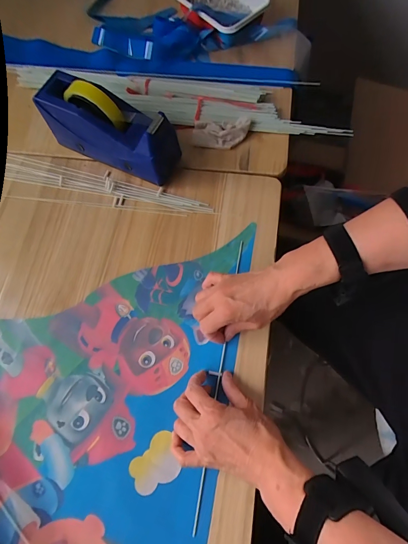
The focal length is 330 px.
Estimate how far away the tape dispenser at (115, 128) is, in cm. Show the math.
Edge pixels: (34, 94), (180, 159)
Physical size ≈ 24.3 cm
Size in the image = √((180 − 34)² + (159 − 94)²) = 160 px
Depth = focal length × physical size ÷ size in the image = 330 × 24.3 ÷ 160 = 50.1 cm
